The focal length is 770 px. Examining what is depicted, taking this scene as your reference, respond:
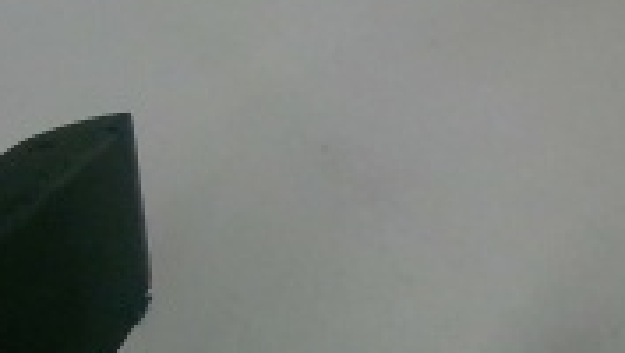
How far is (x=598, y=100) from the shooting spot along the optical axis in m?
0.21

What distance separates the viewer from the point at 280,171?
18.2 centimetres

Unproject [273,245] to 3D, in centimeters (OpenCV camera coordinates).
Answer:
(-0.7, 1.4, 17.0)

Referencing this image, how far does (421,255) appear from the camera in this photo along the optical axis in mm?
171

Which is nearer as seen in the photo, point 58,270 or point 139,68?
point 58,270

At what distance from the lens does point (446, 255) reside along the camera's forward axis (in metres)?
0.17

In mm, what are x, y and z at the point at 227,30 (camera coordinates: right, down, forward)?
(-22, -39, 209)

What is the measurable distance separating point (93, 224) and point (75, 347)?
0.039 feet

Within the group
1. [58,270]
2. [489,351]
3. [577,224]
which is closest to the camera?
[58,270]

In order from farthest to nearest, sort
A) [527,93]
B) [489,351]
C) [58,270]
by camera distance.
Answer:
[527,93], [489,351], [58,270]

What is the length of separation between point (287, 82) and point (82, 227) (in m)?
0.12

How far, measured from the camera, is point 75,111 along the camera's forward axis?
7.38 inches

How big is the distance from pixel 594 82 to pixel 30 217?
177mm

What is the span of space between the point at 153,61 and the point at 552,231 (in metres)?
0.11

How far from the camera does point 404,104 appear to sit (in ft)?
0.65

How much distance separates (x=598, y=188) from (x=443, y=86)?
4.9cm

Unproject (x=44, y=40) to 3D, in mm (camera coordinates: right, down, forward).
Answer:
(-65, -34, 200)

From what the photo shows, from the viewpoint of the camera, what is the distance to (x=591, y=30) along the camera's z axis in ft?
0.74

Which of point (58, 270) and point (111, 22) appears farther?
point (111, 22)

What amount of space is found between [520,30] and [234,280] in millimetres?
116

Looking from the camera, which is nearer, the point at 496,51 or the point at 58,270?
the point at 58,270

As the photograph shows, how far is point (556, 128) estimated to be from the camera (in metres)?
0.20

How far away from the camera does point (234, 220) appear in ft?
0.57
